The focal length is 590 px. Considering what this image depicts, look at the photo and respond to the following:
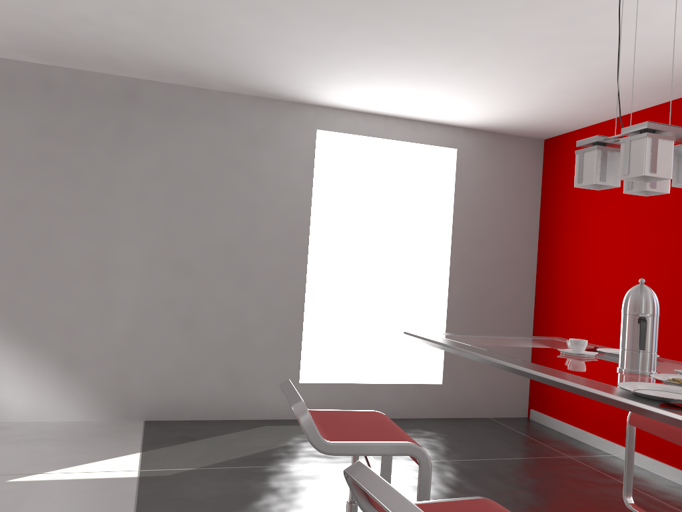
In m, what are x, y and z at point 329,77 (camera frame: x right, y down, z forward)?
(-0.08, -1.26, 4.16)

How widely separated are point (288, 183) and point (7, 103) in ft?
6.93

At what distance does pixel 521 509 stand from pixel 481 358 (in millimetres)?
1746

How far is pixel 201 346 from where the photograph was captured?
464 cm

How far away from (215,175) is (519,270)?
287 cm

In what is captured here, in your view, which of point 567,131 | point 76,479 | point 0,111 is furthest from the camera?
point 567,131

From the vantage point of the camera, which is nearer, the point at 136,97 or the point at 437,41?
the point at 437,41

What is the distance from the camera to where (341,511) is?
121 inches

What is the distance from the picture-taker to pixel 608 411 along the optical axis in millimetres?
4534

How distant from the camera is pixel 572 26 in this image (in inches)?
121

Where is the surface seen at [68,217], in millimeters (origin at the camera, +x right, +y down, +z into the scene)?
(-2008, -288, 4360)

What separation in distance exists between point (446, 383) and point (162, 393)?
2418 mm

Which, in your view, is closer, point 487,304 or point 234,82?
point 234,82

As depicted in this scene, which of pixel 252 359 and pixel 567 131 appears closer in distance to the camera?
pixel 252 359

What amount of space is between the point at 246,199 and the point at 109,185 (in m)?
1.03

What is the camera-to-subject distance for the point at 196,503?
3.05 meters

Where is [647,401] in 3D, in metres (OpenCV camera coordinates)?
(0.69, 0.33, 1.34)

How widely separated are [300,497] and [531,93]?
3110 millimetres

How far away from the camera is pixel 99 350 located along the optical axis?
4.42 meters

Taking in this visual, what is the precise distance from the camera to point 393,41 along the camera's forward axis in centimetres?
345

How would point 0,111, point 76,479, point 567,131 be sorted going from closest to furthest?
point 76,479
point 0,111
point 567,131

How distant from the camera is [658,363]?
2052 mm

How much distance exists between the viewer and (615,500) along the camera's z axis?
138 inches
